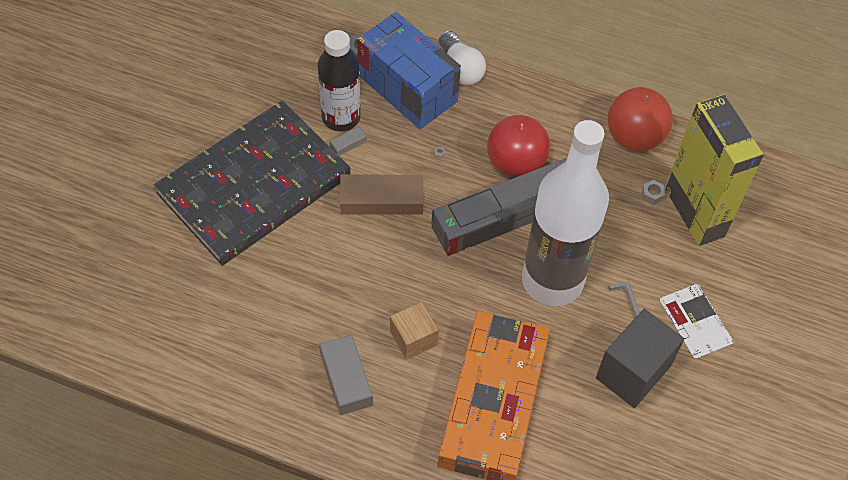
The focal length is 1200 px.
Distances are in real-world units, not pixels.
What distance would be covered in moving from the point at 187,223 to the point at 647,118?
0.582m

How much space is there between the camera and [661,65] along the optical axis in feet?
8.898

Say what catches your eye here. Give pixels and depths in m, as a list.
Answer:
- nut (656,188): 1.518 m

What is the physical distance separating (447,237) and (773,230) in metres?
0.412

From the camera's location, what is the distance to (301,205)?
148.5cm

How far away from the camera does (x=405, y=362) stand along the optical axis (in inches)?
54.84

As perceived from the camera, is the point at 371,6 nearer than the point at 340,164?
No

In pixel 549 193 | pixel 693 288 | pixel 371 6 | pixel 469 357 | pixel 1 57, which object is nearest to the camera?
pixel 549 193

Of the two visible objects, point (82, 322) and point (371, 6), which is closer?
point (82, 322)

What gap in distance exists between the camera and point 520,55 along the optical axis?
2.716m

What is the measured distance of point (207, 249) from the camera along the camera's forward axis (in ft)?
4.795

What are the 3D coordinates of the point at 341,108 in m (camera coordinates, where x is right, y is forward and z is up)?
(-0.104, 1.515, 0.166)

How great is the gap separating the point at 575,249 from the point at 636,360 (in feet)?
0.456

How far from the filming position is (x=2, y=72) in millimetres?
1592

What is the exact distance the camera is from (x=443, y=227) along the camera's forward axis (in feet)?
4.724

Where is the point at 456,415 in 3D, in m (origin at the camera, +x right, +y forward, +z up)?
(0.036, 1.322, -0.193)

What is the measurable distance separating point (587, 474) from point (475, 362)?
0.572 ft

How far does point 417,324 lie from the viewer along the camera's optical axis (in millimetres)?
1372
